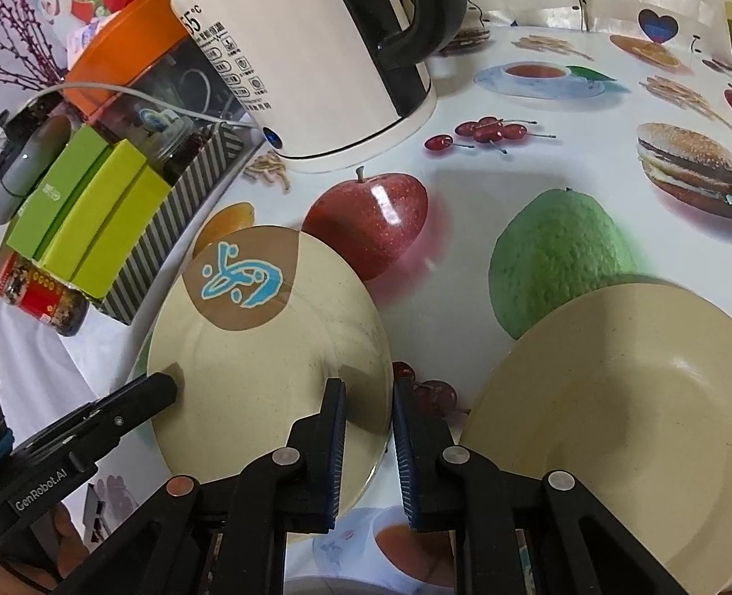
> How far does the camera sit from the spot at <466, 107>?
8.8 in.
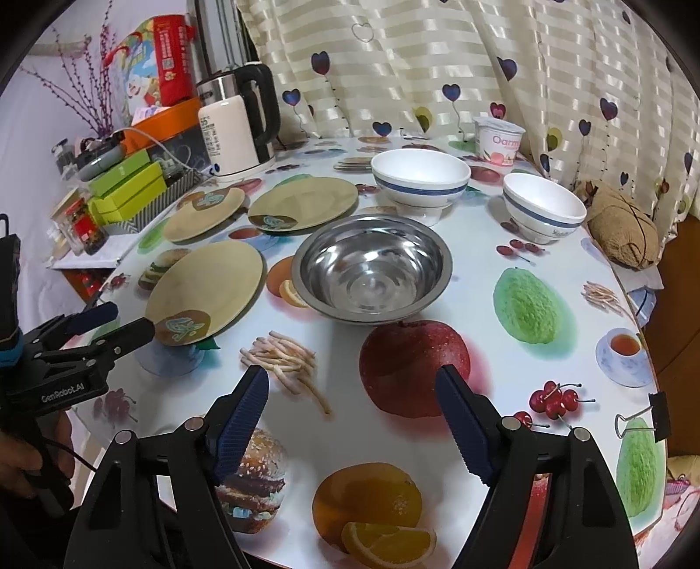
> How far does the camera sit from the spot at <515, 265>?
9.6 in.
